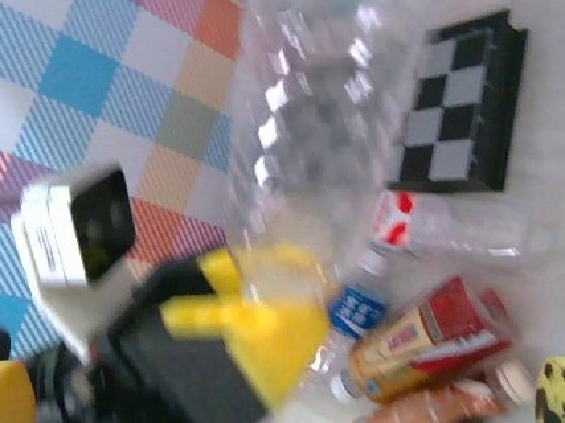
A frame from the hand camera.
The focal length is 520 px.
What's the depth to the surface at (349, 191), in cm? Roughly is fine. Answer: 16 centimetres
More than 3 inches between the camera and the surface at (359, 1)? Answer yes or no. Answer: yes
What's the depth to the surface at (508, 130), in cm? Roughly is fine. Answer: 50 centimetres
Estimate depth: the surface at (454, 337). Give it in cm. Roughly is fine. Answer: 42 centimetres
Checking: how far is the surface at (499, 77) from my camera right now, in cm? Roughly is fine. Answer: 50 centimetres
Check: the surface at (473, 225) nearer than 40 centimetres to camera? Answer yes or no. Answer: no
